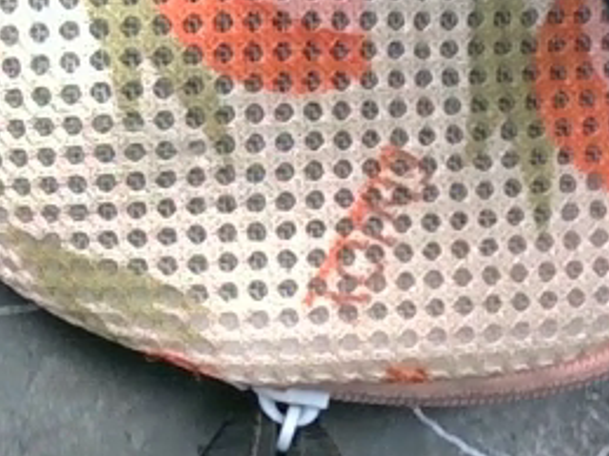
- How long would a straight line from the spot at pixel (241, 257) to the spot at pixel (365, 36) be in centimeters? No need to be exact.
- 3 centimeters.
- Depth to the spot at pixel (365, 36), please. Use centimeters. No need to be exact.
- 12 centimeters.
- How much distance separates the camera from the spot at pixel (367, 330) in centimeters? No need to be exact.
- 12 centimeters.
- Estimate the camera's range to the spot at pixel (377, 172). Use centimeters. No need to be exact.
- 12 centimeters.
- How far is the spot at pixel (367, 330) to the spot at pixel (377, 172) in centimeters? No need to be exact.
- 2 centimeters.
